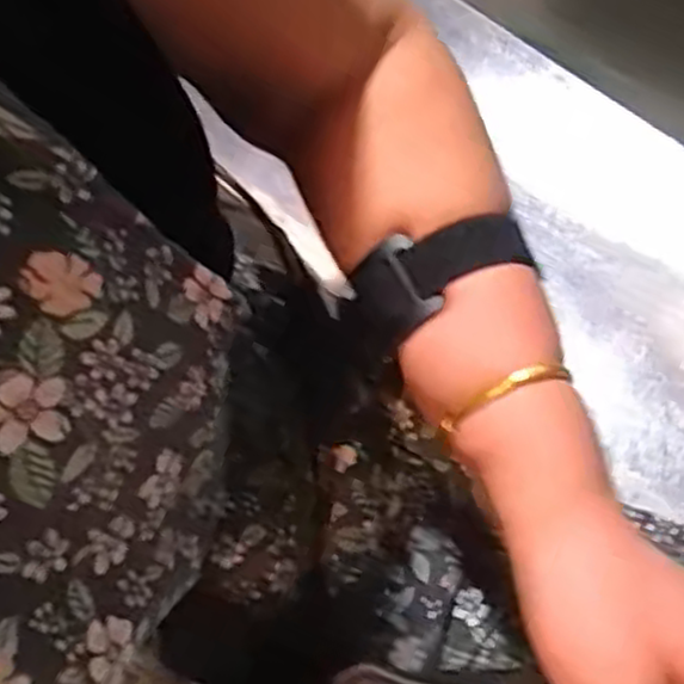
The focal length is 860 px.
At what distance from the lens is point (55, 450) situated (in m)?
0.220

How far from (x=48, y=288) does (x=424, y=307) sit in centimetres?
14.9

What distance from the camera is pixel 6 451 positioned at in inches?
8.22

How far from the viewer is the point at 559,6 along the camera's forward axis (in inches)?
31.02

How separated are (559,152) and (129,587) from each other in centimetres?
45.0

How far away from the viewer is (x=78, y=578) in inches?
9.44

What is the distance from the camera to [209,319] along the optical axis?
0.268 metres

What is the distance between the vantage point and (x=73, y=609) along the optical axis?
0.238m

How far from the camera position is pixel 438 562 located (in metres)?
0.392

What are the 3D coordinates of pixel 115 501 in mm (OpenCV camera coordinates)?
(-58, 43, 241)

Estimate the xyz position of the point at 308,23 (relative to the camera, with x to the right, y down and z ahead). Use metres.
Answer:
(-0.009, -0.113, 0.316)

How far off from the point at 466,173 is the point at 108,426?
16.8cm

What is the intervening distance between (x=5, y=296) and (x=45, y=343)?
1.5 cm

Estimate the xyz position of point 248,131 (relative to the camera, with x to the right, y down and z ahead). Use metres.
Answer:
(-0.037, -0.089, 0.382)

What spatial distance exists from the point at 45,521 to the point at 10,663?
0.108ft

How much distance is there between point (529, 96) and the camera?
23.71 inches

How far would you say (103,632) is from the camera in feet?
0.796
